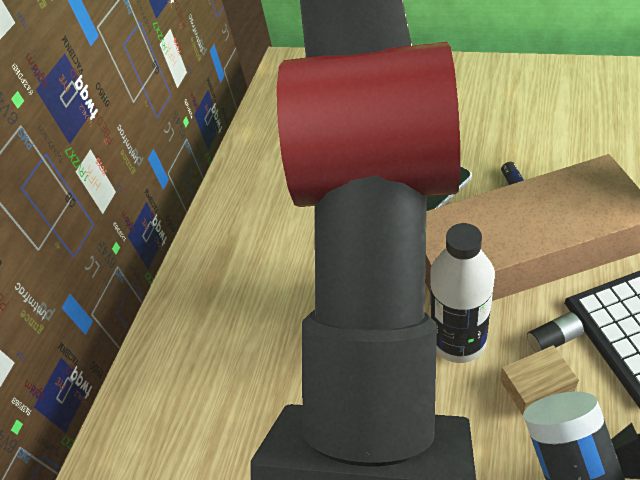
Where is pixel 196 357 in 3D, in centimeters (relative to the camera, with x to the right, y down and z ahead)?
(-13.9, 13.3, 70.2)

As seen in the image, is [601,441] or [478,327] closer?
[601,441]

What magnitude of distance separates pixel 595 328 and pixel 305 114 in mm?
537

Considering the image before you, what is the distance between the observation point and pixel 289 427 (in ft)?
0.828

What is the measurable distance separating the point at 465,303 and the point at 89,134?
47.6cm

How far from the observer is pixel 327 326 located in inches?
8.68

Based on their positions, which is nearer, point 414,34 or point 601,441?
point 601,441

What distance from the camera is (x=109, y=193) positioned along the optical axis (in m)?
0.786

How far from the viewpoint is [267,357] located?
2.260ft

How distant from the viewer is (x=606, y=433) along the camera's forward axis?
1.522ft

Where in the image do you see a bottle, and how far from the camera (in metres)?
(461, 295), 0.554 metres

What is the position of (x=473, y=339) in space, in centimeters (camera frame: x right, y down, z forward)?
(15.2, 9.8, 61.5)

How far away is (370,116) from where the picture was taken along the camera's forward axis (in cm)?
20.1

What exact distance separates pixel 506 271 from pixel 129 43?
0.540 m

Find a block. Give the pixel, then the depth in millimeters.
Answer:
(538, 377), 599 millimeters

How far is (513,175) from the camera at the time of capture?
30.56 inches

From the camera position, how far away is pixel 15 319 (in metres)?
0.653

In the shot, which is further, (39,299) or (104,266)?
(104,266)

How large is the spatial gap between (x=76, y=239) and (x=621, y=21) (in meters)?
0.815
